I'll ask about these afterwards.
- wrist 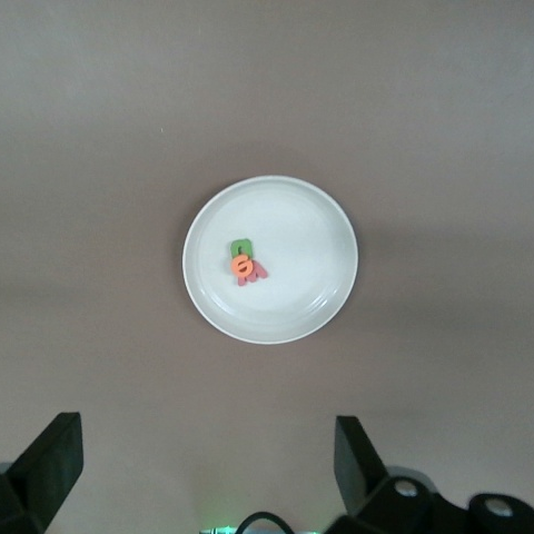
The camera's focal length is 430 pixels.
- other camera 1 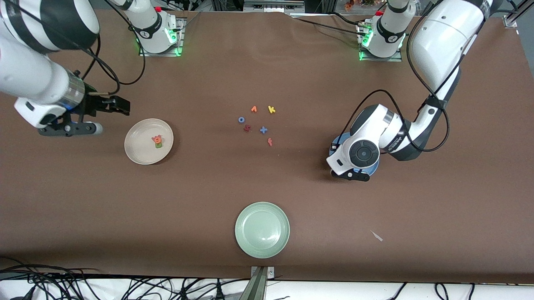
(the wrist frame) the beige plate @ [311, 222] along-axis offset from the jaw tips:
13 inches
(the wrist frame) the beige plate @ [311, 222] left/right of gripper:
right
